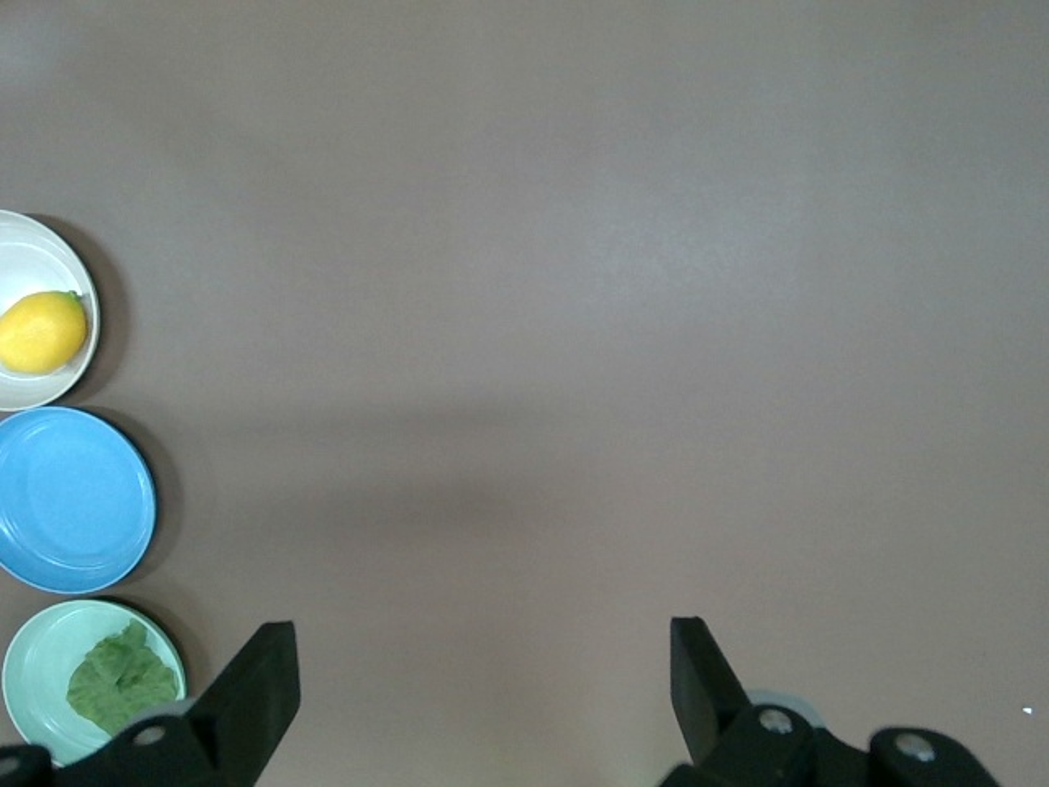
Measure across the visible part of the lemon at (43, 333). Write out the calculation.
True span ≈ 8.0 cm
Edges: (43, 292), (43, 373)
Span in the image = 373 − 292 = 81 px
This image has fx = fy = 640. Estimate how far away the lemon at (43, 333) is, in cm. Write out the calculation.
Distance from the camera = focal length × true span / span in the image = 640 × 8.0 / 81 = 63.2 cm
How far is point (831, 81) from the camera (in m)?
0.576
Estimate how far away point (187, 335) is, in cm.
64.1
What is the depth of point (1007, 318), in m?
0.594
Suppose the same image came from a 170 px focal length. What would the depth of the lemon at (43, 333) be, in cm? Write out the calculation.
Distance from the camera = focal length × true span / span in the image = 170 × 8.0 / 81 = 16.8 cm
